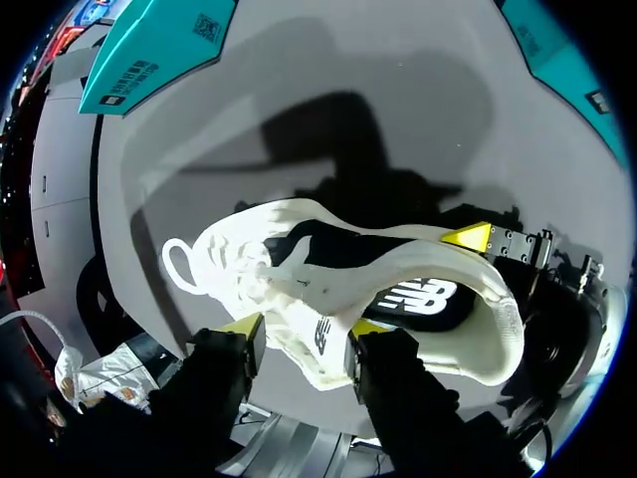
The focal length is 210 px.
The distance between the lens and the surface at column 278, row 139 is 19 cm.
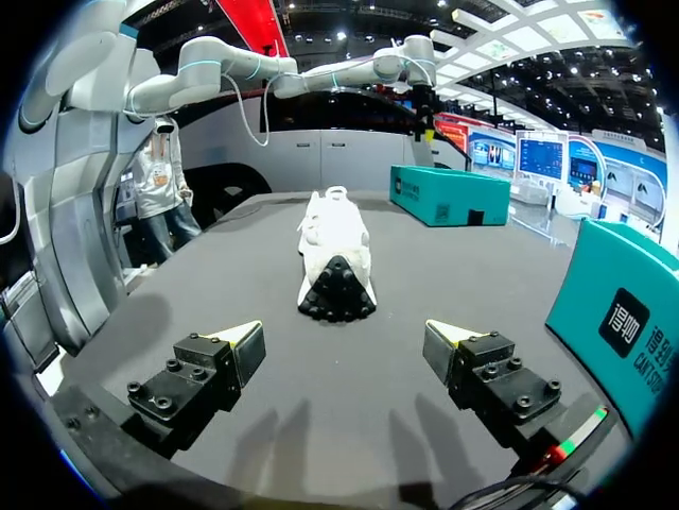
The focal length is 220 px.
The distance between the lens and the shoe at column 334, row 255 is 23 cm.
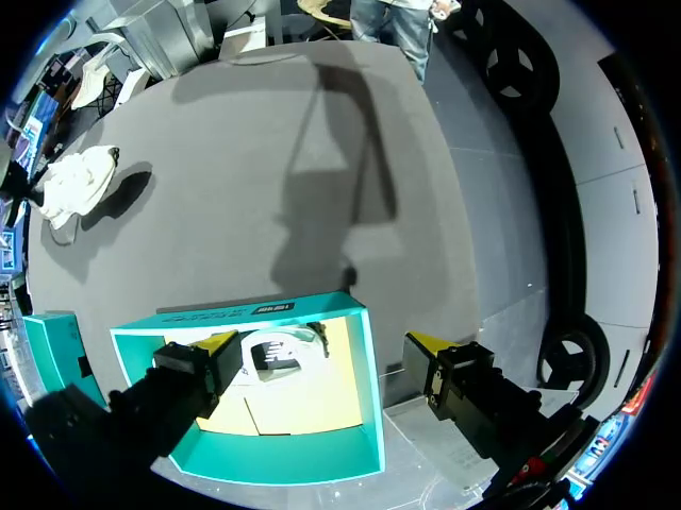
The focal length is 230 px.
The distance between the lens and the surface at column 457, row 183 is 41 cm.
